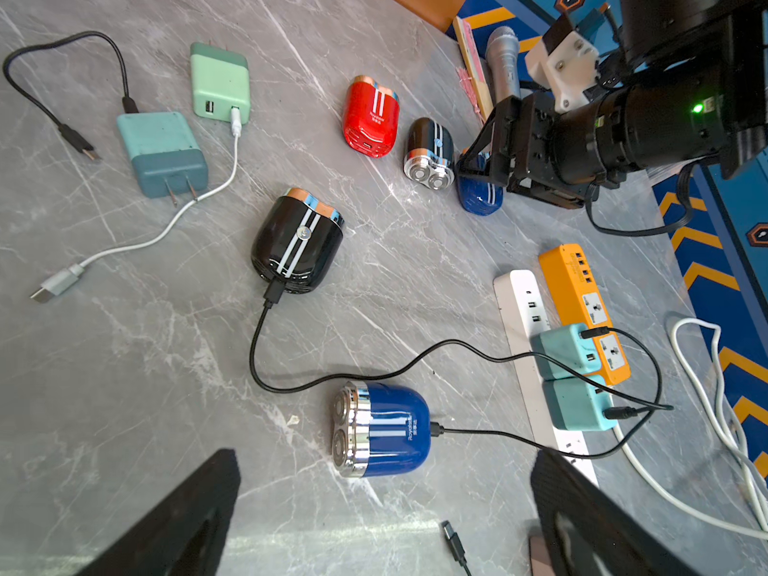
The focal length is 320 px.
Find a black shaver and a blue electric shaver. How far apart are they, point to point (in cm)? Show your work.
Black shaver: pixel (297, 245), depth: about 22.7 cm
Blue electric shaver: pixel (381, 428), depth: about 21.2 cm
Offset across the image: about 12.9 cm
Depth offset = 22.7 - 21.2 = 1.5 cm
Total distance = sqrt(offset across the image^2 + depth offset^2) = sqrt(12.9^2 + 1.5^2) = 13.0 cm
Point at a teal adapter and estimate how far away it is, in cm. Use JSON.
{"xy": [579, 404], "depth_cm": 27.6}
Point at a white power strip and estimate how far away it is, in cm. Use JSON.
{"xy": [516, 299], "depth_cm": 33.2}
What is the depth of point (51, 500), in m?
0.16
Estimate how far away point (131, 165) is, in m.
0.20
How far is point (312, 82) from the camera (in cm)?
32.6
